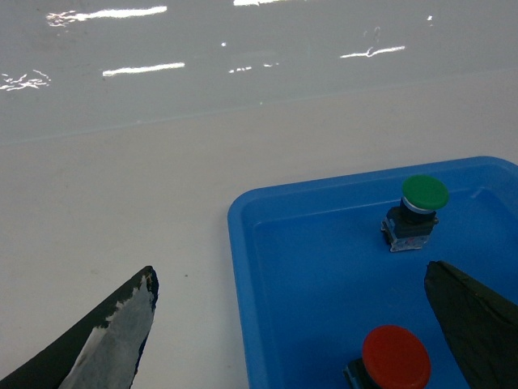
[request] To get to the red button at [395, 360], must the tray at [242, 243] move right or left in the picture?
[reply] right
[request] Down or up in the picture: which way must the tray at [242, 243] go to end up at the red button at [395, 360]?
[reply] down
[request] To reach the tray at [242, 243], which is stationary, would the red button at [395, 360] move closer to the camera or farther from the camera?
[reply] farther
